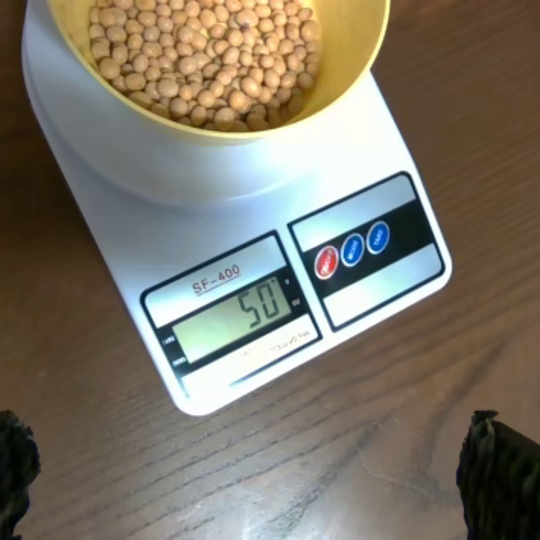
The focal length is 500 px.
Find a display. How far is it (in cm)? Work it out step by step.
Position in the image: (254, 306)
Opposite edges: (180, 345), (282, 294)
Span in the image = √((282 − 180)² + (345 − 294)²) = 114 px
True span ≈ 5.1 cm
Distance = focal length × true span ÷ span in the image = 500 × 5.1 ÷ 114 = 22.4 cm
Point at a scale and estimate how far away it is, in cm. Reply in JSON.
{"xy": [271, 244], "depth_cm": 22.6}
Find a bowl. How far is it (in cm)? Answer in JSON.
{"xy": [346, 31], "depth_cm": 20.0}
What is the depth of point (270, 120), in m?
0.20
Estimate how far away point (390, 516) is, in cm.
24.8
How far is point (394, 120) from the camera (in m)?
0.27
